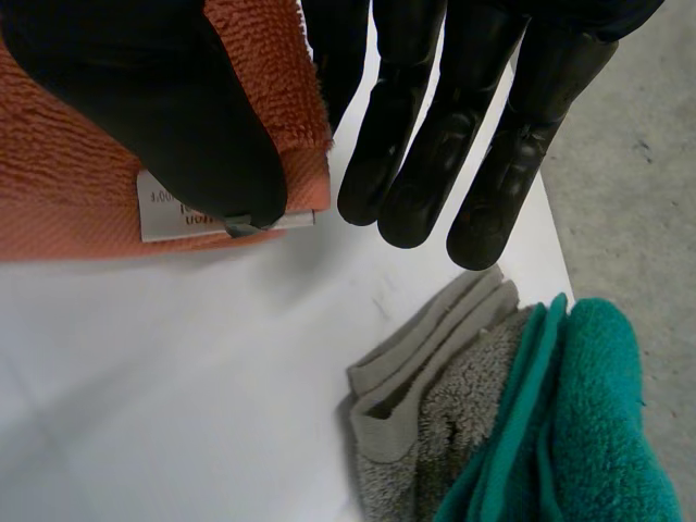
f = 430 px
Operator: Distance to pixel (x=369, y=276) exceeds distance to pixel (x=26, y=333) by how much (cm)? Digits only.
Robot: 11.7
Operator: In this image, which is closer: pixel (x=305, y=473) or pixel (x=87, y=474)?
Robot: pixel (x=87, y=474)
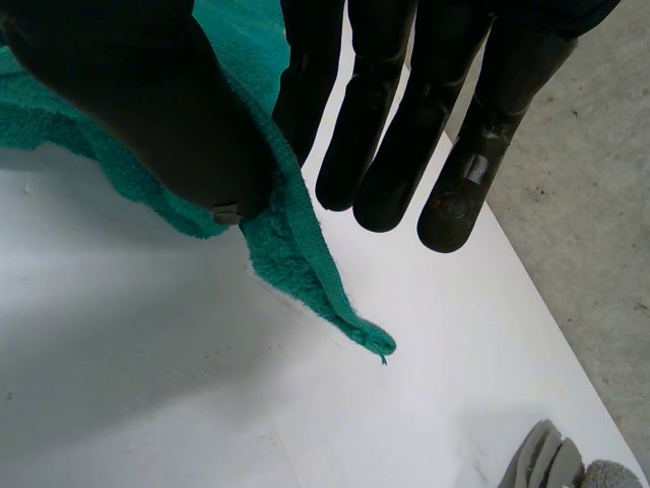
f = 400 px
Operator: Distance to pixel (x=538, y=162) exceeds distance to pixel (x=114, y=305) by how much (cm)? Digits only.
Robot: 41.9
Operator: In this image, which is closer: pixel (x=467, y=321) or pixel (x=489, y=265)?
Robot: pixel (x=467, y=321)
